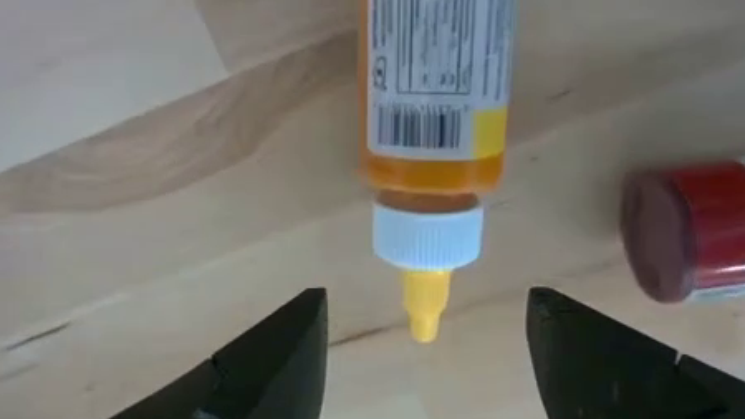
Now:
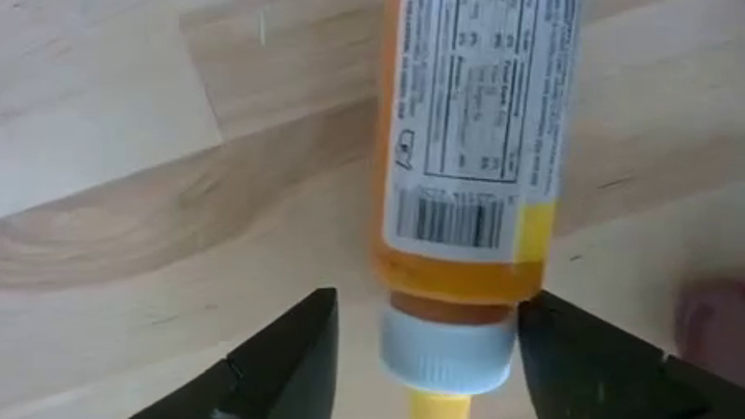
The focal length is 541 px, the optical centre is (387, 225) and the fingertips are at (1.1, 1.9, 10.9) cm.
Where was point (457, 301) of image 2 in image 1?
[431, 193]
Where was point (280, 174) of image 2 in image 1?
[279, 101]
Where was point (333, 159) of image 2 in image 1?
[322, 85]
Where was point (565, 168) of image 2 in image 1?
[511, 80]
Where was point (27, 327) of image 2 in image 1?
[80, 241]
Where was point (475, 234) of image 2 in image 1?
[440, 137]
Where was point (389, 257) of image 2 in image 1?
[374, 162]
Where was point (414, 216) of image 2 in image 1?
[391, 127]
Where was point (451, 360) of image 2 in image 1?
[432, 242]
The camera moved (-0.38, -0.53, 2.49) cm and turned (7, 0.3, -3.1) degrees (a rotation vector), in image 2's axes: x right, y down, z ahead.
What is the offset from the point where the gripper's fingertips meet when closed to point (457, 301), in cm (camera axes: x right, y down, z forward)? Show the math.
Same point in image 1: (431, 193)
Lens distortion: small
Without the rotation = (431, 193) rotated by (-7, -0.3, 3.1) degrees = (428, 261)
Parallax in y = 261 - 301 = -40 px
Pixels from centre = 261 - 225 = 36 px
Depth = (focal length * move down - pixels from centre * move ahead) / parallax = (541 * (-0.53) - 36 * 2.49) / (-40) = (-286.73 - 89.64) / (-40) = -376.37 / (-40) = 9.4 cm
Right of the camera = (x - centre x) * depth / focal length = (457 - 387) * 9.4 / 541 = 1.2 cm
Down from the camera = (y - centre y) * depth / focal length = (301 - 225) * 9.4 / 541 = 1.3 cm
Offset = (right, down, depth) - fingertips = (1.2, 1.3, 9.4) - (1.1, 1.9, 10.9) = (0.1, -0.6, -1.5) cm
Between the fingers? maybe
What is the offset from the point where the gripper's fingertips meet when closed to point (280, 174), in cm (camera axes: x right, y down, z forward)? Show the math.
Same point in image 1: (279, 101)
Lens distortion: small
Without the rotation = (279, 101) rotated by (-7, -0.3, 3.1) degrees = (283, 163)
Parallax in y = 163 - 174 = -11 px
Pixels from centre = 163 - 225 = -62 px
Depth = (focal length * move down - pixels from centre * move ahead) / parallax = (541 * (-0.53) - (-62) * 2.49) / (-11) = (-286.73 - (-154.38)) / (-11) = -132.35 / (-11) = 12.0 cm
Right of the camera = (x - centre x) * depth / focal length = (280 - 387) * 12.0 / 541 = -2.4 cm
Down from the camera = (y - centre y) * depth / focal length = (174 - 225) * 12.0 / 541 = -1.1 cm
Offset = (right, down, depth) - fingertips = (-2.4, -1.1, 12.0) - (1.1, 1.9, 10.9) = (-3.5, -3.0, 1.1) cm
Between the fingers? no
